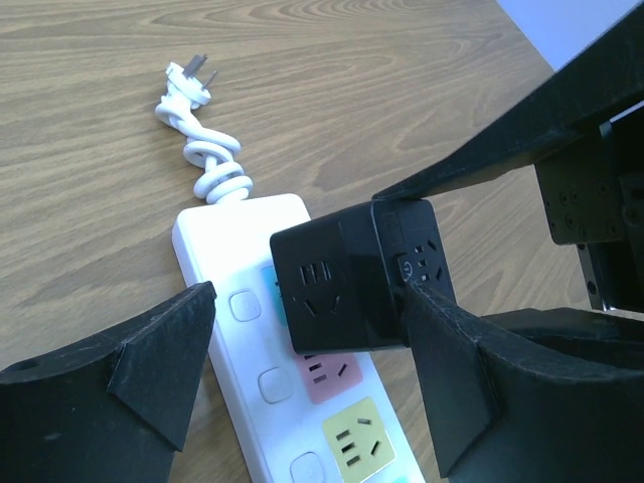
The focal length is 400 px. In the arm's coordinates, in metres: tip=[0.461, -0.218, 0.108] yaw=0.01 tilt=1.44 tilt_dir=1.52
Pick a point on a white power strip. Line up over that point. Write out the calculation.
White power strip: pixel (316, 422)
Spot straight below the gripper: (262, 337)
Offset right in the picture ≈ 0.032 m
Offset up in the picture ≈ -0.038 m
Picture right, in the arm's axes = (cos(yaw), sin(yaw)) = (cos(0.01), sin(0.01)) = (1.000, 0.010)
Picture up, in the arm's axes = (-sin(yaw), cos(yaw)) = (-0.010, 1.000)
Move = offset right × picture right + offset up × picture up = 0.032 × (1.000, 0.010) + (-0.038) × (-0.010, 1.000) = (0.032, -0.038) m
Goal = tip + move = (0.461, -0.218) + (0.032, -0.038) = (0.493, -0.256) m
Length of the move = √(0.032² + (-0.038)²) = 0.050 m
Lined up already (within 0.02 m)? 0.050 ≥ 0.02, so no
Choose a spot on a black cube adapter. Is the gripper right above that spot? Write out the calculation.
Black cube adapter: pixel (345, 264)
Spot straight below the gripper: (262, 337)
Offset right in the picture ≈ 0.016 m
Offset up in the picture ≈ 0.015 m
Picture right, in the arm's axes = (cos(yaw), sin(yaw)) = (cos(0.01), sin(0.01)) = (1.000, 0.010)
Picture up, in the arm's axes = (-sin(yaw), cos(yaw)) = (-0.010, 1.000)
Move = offset right × picture right + offset up × picture up = 0.016 × (1.000, 0.010) + 0.015 × (-0.010, 1.000) = (0.016, 0.015) m
Goal = tip + move = (0.461, -0.218) + (0.016, 0.015) = (0.477, -0.203) m
Length of the move = √(0.016² + 0.015²) = 0.022 m
Lined up (within 0.02 m)? 0.022 ≥ 0.02, so no
